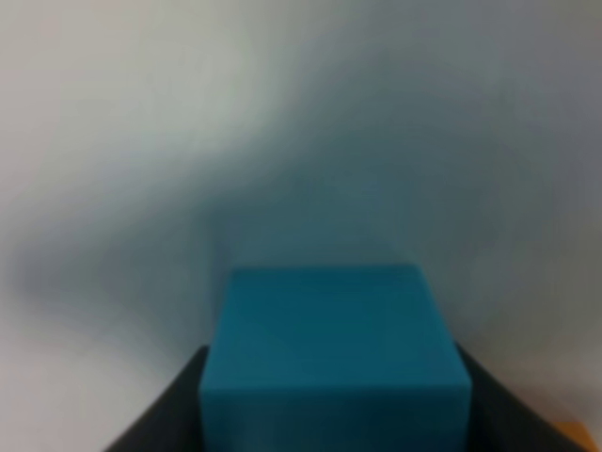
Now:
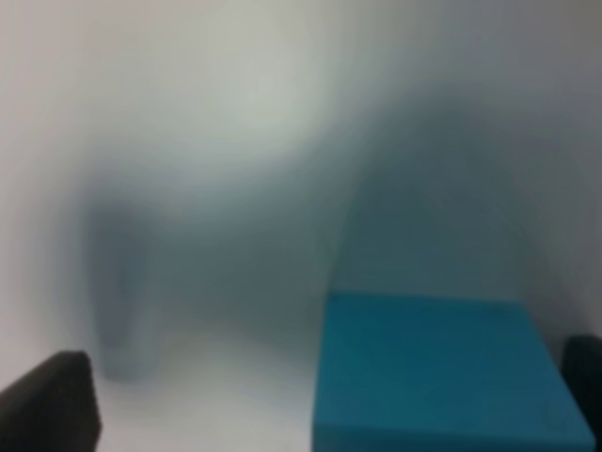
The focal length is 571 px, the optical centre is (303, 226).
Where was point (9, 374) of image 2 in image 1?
out of view
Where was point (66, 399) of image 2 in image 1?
on the gripper
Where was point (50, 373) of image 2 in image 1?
on the gripper
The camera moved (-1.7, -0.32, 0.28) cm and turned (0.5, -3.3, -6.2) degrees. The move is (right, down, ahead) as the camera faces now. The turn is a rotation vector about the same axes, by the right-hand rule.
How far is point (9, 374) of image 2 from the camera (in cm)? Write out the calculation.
In image 1: out of view, so can't triangulate
Depth ≈ 14.9 cm
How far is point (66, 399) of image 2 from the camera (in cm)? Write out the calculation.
In image 1: it moves with the camera, so can't triangulate
Depth ≈ 10.6 cm
